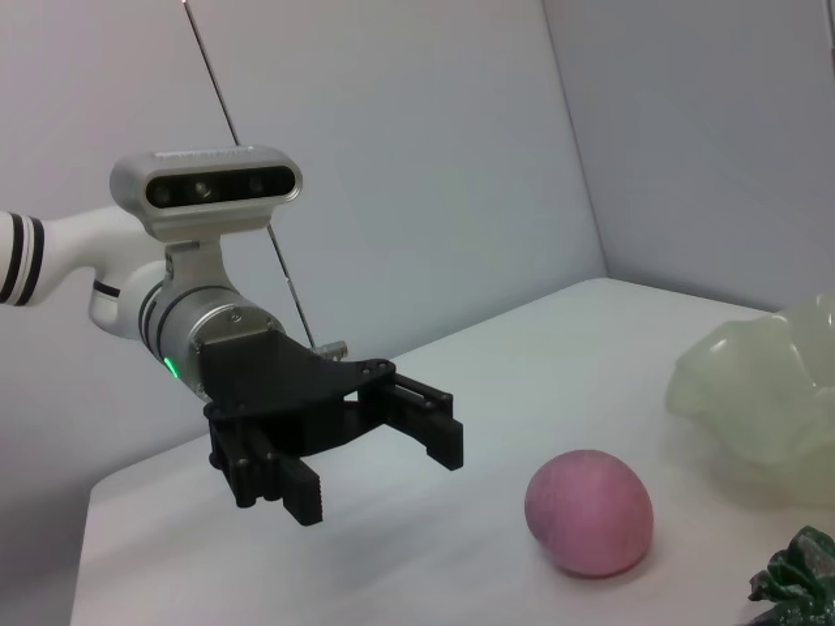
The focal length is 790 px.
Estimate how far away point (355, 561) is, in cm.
49.9
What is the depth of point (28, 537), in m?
0.780
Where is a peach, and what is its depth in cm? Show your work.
Location: (590, 513)
Endpoints: (542, 547), (639, 481)
Size in pixels = √((639 - 542)² + (547 - 481)²) = 117 px
Physical size ≈ 6.2 cm
Distance from the camera = focal length · physical size / size in pixels = 790 · 6.2 / 117 = 41.9 cm
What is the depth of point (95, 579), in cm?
58.1
